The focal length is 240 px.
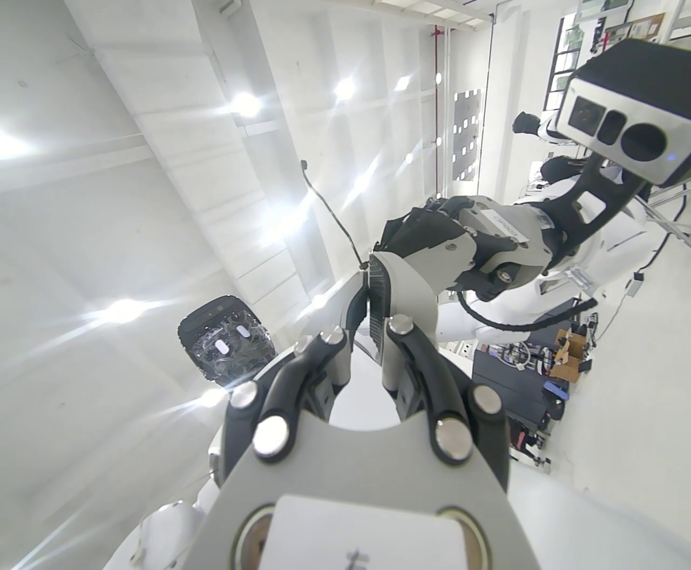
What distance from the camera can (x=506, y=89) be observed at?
5638 mm

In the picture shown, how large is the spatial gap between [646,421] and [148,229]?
19.618 ft

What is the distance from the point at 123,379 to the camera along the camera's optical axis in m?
3.60

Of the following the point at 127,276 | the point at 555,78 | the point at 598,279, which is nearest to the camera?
the point at 598,279

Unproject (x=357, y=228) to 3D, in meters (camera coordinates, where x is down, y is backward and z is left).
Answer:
(-0.906, -5.787, 0.221)

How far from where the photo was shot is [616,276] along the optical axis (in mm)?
221

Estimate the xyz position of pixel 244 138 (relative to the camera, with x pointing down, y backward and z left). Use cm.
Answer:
(-212.7, -398.2, 201.9)

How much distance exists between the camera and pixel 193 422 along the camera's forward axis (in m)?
4.25

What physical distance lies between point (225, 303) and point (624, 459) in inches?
123.57

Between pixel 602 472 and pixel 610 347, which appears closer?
pixel 602 472

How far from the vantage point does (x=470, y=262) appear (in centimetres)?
14.5

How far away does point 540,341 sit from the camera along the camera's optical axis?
3.98 meters

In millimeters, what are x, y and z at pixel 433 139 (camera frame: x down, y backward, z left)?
(-3657, -6898, -1926)

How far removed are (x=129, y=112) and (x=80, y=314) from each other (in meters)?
2.85

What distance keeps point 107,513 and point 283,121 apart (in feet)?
22.66

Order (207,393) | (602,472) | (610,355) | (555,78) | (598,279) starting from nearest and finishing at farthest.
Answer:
(598,279)
(602,472)
(610,355)
(207,393)
(555,78)

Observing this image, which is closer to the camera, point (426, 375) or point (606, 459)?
point (426, 375)

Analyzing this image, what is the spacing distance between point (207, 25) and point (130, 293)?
415.1 centimetres

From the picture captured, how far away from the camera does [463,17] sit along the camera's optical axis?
554.6 cm

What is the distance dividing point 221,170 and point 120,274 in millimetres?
2141

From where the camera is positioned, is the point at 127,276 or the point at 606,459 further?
the point at 127,276

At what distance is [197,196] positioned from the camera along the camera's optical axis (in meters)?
3.75

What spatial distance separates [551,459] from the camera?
12.688 feet
